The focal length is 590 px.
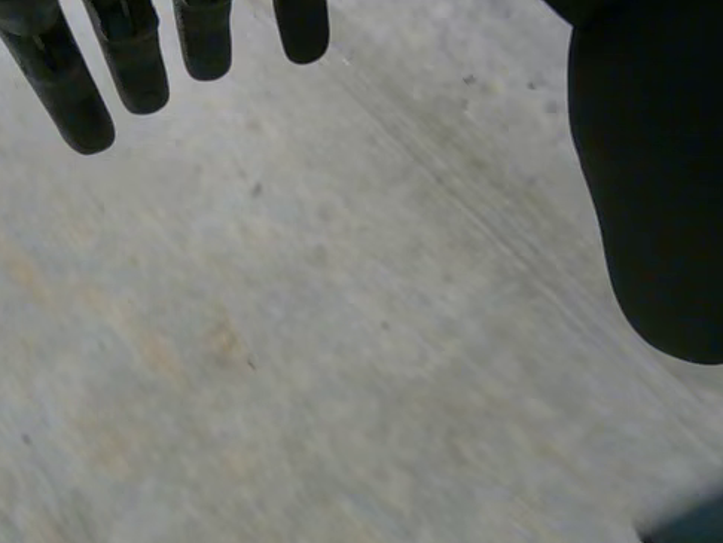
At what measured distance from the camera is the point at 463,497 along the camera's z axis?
0.495m

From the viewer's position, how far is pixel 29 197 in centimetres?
53.9

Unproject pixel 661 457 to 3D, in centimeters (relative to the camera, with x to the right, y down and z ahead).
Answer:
(24.9, 15.5, 49.8)

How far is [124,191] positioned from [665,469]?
535 millimetres

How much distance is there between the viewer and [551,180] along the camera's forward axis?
0.533m

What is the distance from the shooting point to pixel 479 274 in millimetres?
522

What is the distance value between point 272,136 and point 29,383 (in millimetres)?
322

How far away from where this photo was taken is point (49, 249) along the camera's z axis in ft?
1.744

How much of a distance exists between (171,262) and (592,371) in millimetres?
383

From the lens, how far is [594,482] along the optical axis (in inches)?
19.52

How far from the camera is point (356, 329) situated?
0.517m

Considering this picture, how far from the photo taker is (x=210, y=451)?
1.650 feet

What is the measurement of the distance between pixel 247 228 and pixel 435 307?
0.183 metres

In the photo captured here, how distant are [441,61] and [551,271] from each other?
0.712 feet

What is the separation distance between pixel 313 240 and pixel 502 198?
173 mm

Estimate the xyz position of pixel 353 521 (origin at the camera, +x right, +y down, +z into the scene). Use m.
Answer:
(-0.007, 0.214, 0.493)

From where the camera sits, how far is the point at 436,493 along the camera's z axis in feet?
1.627

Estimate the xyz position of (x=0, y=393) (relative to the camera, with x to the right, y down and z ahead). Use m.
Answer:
(-0.334, 0.113, 0.513)
